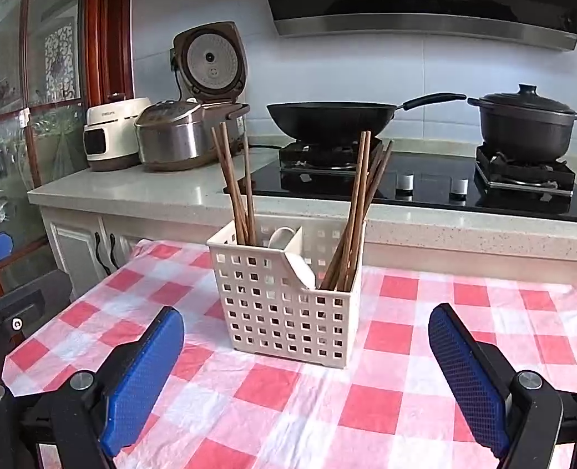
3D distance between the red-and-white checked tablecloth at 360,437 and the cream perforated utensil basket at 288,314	15 centimetres
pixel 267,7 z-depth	98 centimetres
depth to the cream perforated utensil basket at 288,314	35 centimetres
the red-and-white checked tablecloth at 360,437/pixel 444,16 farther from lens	pixel 444,16
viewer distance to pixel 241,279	35 centimetres
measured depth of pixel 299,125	73 centimetres
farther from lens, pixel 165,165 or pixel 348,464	pixel 165,165
